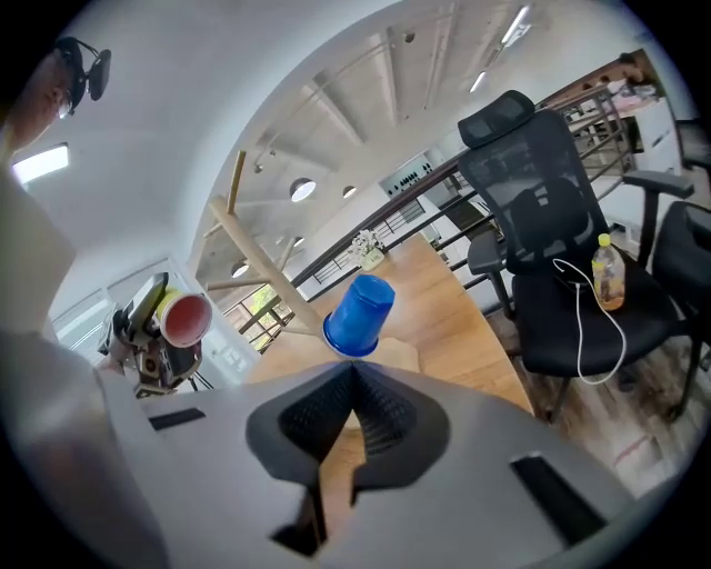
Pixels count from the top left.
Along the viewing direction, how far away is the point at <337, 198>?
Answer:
22 feet
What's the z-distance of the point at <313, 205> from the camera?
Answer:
21 feet
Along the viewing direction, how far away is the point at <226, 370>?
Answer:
7 feet
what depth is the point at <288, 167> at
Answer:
13 feet
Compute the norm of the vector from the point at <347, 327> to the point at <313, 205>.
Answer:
23 feet
